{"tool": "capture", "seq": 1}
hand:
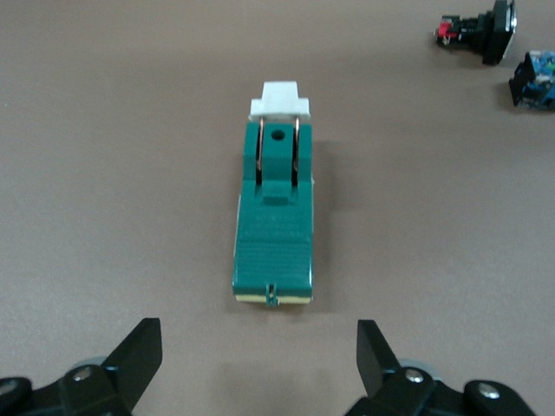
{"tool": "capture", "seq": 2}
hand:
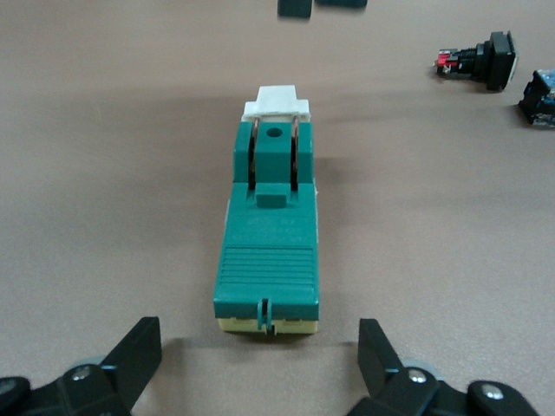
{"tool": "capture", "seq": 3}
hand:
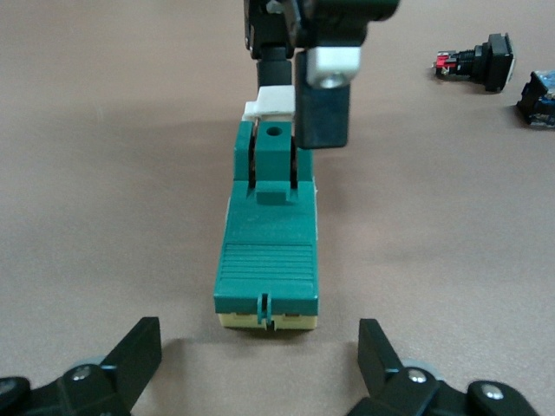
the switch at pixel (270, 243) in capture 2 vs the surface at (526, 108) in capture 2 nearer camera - The switch at pixel (270, 243) in capture 2
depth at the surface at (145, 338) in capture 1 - 13.4cm
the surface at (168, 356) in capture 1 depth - 18.6cm
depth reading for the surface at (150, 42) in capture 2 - 38.7cm
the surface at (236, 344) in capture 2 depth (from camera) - 14.9cm
